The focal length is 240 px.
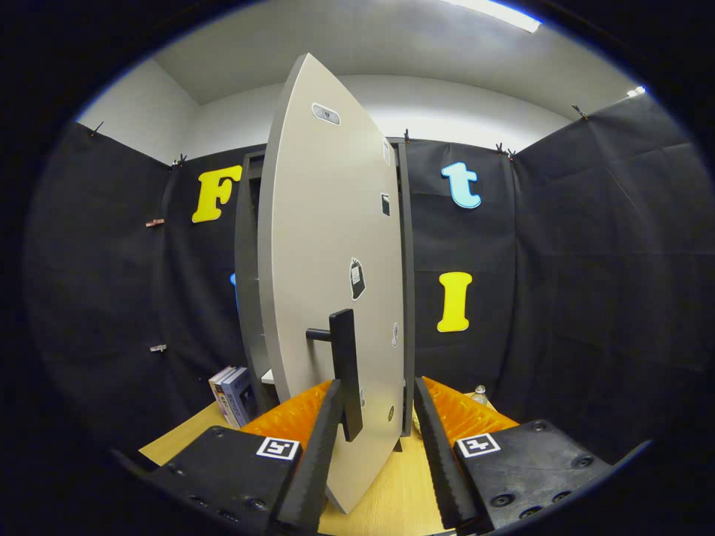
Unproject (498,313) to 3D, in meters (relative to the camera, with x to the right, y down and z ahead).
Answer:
(0.629, 0.228, 0.946)

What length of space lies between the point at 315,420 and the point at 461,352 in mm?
1046

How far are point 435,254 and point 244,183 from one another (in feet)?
2.568

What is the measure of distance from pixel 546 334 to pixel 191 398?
1679 millimetres

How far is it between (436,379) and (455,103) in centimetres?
166.6

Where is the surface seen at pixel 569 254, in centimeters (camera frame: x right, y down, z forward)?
(81.5, -7.4, 68.2)

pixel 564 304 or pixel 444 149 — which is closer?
pixel 564 304

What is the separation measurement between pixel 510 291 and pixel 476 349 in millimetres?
343

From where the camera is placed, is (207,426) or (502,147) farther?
(502,147)

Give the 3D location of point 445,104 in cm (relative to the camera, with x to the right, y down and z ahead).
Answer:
(45.6, -105.4, 99.3)

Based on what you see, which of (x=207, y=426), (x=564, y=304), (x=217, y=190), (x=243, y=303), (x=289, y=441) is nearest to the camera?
(x=289, y=441)

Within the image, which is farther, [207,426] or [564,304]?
[564,304]

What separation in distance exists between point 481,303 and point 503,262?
0.238 m

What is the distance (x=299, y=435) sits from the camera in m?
0.080

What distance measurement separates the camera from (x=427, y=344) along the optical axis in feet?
3.187

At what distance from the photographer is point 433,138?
1.008m

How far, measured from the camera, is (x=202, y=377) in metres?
0.860

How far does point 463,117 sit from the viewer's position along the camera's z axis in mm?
990

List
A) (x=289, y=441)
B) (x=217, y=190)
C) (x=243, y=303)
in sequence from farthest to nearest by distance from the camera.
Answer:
(x=217, y=190), (x=243, y=303), (x=289, y=441)

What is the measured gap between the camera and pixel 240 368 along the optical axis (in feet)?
2.265

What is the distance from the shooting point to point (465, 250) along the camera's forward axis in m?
0.973

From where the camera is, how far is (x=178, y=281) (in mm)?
889

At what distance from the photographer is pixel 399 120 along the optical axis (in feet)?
3.324
